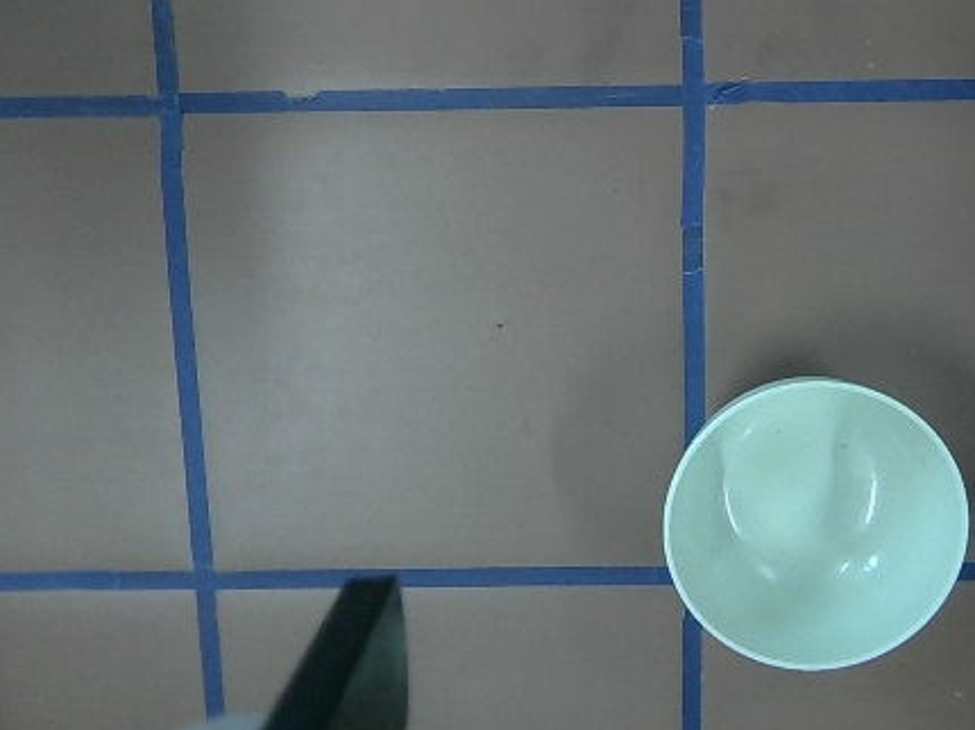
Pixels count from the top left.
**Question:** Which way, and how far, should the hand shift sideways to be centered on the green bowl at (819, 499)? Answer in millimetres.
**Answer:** right: 75

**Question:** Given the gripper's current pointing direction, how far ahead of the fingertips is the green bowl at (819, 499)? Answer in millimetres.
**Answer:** 345

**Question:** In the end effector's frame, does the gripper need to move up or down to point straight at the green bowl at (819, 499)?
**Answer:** down

